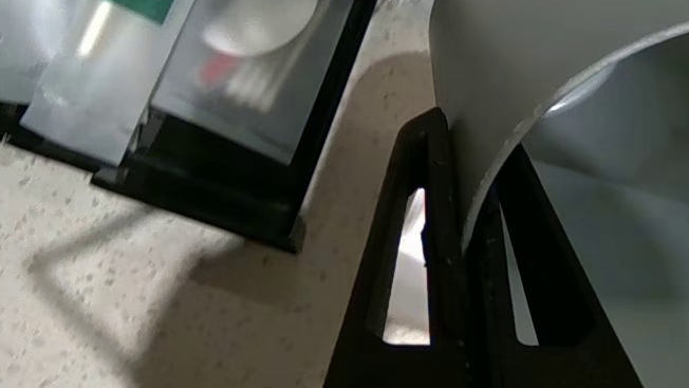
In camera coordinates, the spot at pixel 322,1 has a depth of 296 millimetres.
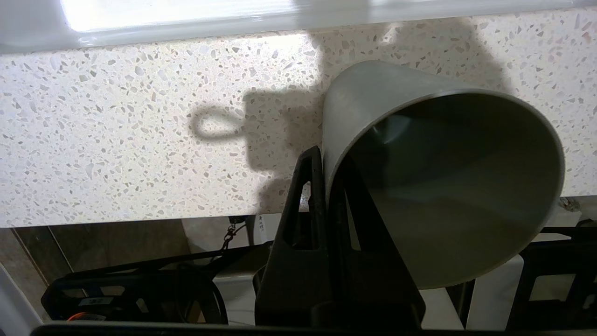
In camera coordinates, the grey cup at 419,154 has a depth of 184 millimetres.
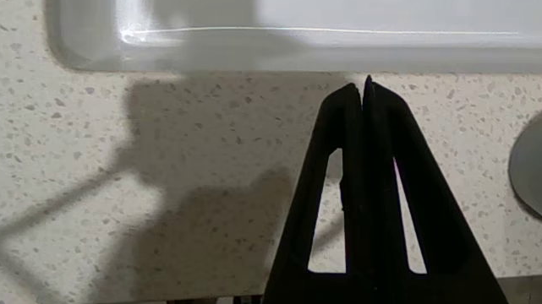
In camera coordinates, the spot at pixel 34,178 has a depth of 298 millimetres.
